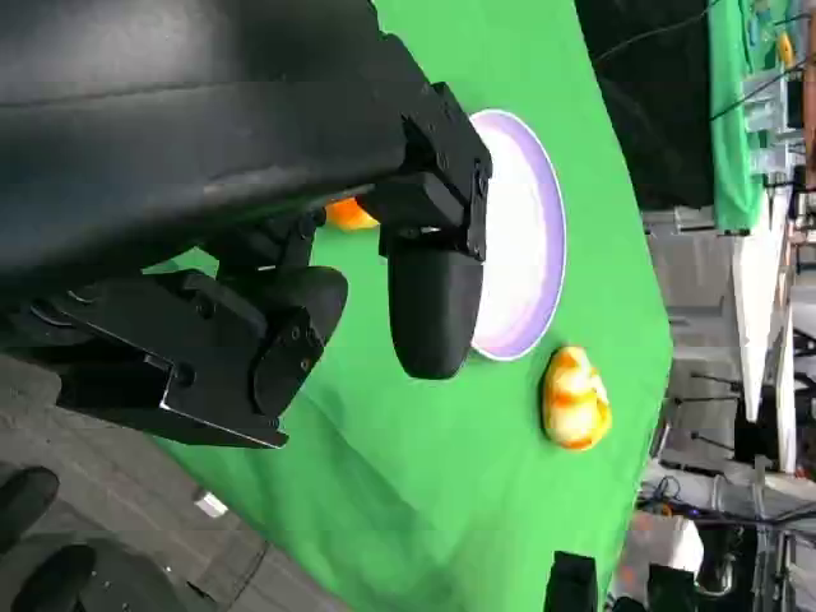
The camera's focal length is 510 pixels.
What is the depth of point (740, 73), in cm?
84.2
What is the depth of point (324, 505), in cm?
29.3
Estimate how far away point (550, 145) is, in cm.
50.3
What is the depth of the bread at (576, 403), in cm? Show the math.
Physical size ~ 10.2 cm
Edges: (576, 346), (576, 450)
Size in the image = 450 - 346 = 104 px
Distance from the camera = focal length * physical size / size in the image = 510 * 10.2 / 104 = 50.0 cm
